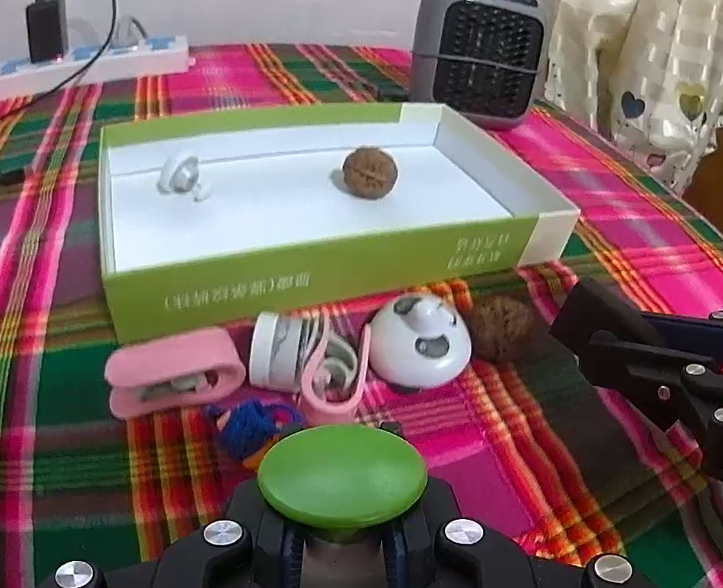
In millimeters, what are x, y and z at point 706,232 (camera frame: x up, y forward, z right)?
(59, 363, 317)

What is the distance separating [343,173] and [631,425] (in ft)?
0.72

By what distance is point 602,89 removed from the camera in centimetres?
73.9

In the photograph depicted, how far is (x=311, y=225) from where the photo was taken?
255 millimetres

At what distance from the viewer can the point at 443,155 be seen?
0.35 meters

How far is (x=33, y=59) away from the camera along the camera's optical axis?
1.212 feet

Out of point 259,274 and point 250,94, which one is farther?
point 250,94

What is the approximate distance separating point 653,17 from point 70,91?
83.6 centimetres

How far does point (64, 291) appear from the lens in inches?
7.59

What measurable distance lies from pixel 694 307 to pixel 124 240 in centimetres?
34.2

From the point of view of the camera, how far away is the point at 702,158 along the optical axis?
88.1cm

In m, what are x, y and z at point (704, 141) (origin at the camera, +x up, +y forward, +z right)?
(0.314, 0.776, 0.697)

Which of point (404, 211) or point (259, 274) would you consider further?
point (404, 211)

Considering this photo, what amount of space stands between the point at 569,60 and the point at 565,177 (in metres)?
0.49

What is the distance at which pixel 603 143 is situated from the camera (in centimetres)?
48.0

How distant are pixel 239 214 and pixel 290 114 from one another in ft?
0.28

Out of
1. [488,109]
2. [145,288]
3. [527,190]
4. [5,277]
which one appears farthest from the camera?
[488,109]

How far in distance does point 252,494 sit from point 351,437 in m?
0.03

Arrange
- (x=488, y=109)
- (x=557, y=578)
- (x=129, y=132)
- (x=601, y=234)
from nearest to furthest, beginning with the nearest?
(x=557, y=578) → (x=129, y=132) → (x=601, y=234) → (x=488, y=109)

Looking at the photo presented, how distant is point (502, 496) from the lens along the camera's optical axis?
15.5 cm

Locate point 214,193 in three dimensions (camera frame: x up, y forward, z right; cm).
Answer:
(5.8, 26.5, -8.3)

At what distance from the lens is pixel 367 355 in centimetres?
17.3

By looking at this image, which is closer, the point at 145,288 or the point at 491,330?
the point at 145,288
